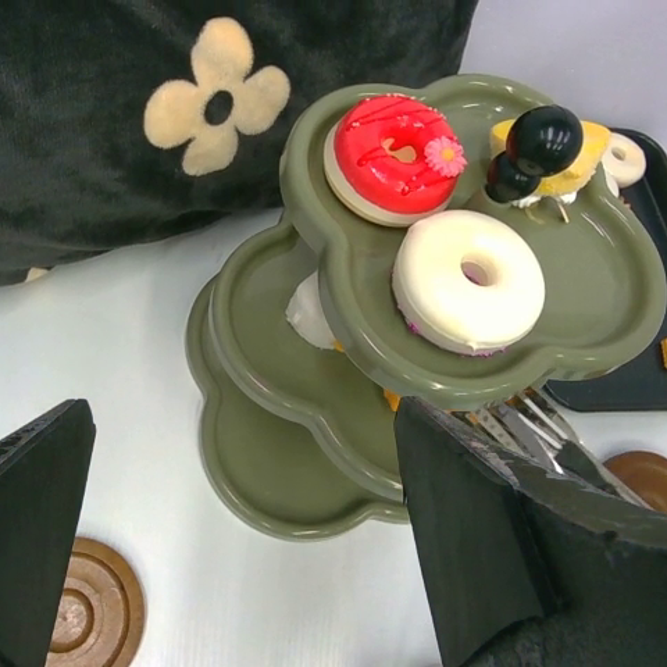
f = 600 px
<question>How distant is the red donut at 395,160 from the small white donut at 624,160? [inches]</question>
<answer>Around 20.8 in.</answer>
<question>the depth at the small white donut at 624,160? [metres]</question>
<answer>Approximately 0.664 m.</answer>
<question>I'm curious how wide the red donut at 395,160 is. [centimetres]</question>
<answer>6.4 cm or so.</answer>
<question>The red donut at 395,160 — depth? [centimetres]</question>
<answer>Its depth is about 28.2 cm.</answer>
